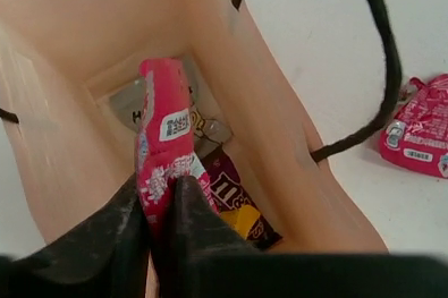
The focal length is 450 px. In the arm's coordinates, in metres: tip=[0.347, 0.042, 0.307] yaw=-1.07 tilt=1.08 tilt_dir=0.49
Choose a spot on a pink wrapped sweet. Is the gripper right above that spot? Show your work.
Pink wrapped sweet: pixel (163, 122)
Going straight down, the gripper lands at: (164, 184)
Error right in the picture ~ 0.000 m
Error up in the picture ~ 0.017 m
Picture right, in the arm's axes = (cos(yaw), sin(yaw)) = (cos(-1.07), sin(-1.07)) = (0.480, -0.877)
Picture up, in the arm's axes = (-sin(yaw), cos(yaw)) = (0.877, 0.480)
Move = error right * picture right + error up * picture up = 0.000 * (0.480, -0.877) + 0.017 * (0.877, 0.480) = (0.015, 0.008) m
Target = tip + move = (0.347, 0.042) + (0.015, 0.008) = (0.362, 0.050) m
Length of the move = sqrt(0.015**2 + 0.008**2) = 0.017 m
Lined up (within 0.02 m)? 0.017 < 0.02, so yes
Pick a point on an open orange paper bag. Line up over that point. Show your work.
Open orange paper bag: pixel (54, 28)
Going straight down, the gripper lands at: (164, 184)
Error right in the picture ~ -0.068 m
Error up in the picture ~ 0.099 m
Picture right, in the arm's axes = (cos(yaw), sin(yaw)) = (cos(-1.07), sin(-1.07)) = (0.480, -0.877)
Picture up, in the arm's axes = (-sin(yaw), cos(yaw)) = (0.877, 0.480)
Move = error right * picture right + error up * picture up = -0.068 * (0.480, -0.877) + 0.099 * (0.877, 0.480) = (0.054, 0.107) m
Target = tip + move = (0.347, 0.042) + (0.054, 0.107) = (0.401, 0.149) m
Length of the move = sqrt(0.054**2 + 0.107**2) = 0.120 m
Lined up before moving (within 0.02 m)? 0.120 >= 0.02, so no
